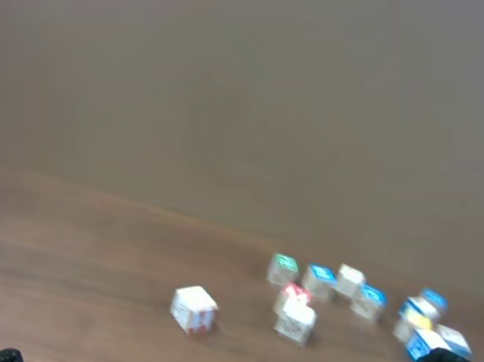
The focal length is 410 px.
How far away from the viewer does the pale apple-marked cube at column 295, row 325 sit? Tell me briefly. Its depth is about 42.7 cm.
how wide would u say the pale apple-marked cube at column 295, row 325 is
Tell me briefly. The pale apple-marked cube at column 295, row 325: about 3.6 cm.
